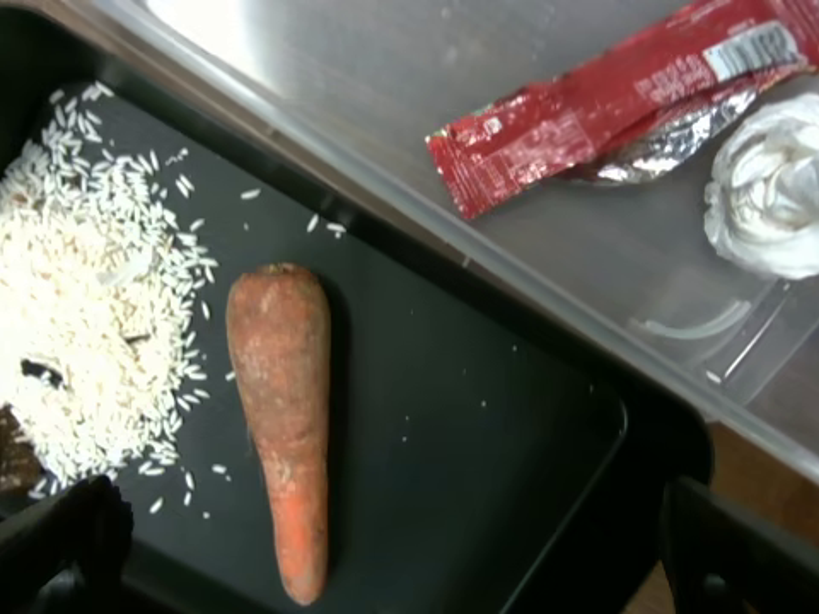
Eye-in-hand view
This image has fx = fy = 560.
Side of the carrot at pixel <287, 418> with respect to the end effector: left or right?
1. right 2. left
2
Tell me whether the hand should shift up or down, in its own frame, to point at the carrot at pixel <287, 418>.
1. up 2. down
2
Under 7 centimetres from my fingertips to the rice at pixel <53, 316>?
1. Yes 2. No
2
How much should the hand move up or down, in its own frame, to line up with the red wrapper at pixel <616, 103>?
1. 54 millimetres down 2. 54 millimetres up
2
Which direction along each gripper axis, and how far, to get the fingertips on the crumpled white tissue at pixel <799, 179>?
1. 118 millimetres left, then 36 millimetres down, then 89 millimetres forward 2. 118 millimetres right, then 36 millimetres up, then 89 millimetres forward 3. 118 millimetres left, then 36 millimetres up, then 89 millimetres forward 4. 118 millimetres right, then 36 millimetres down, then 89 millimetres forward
2
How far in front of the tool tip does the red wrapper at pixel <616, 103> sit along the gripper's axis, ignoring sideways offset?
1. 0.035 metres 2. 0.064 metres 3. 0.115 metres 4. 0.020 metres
3
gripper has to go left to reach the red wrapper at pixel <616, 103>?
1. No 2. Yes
1
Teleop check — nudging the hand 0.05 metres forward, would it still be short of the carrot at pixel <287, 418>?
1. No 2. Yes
2
